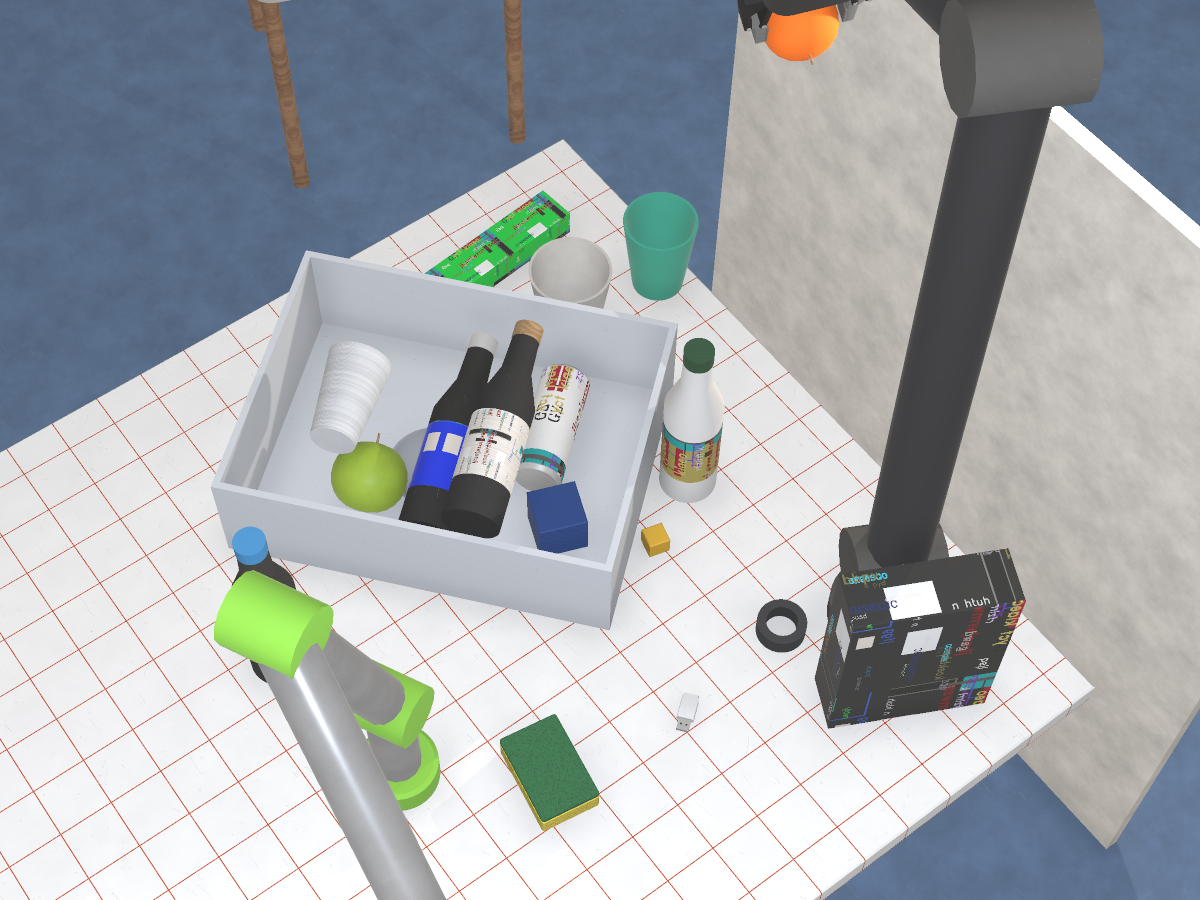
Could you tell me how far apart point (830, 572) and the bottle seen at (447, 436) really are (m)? 0.41 m.
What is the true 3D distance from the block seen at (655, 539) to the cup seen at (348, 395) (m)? 0.34 m.
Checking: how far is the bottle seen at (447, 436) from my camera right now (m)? 1.98 m.
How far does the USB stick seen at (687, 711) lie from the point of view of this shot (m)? 1.91 m.
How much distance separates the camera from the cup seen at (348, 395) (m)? 1.95 m.
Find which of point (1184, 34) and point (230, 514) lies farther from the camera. Point (1184, 34).
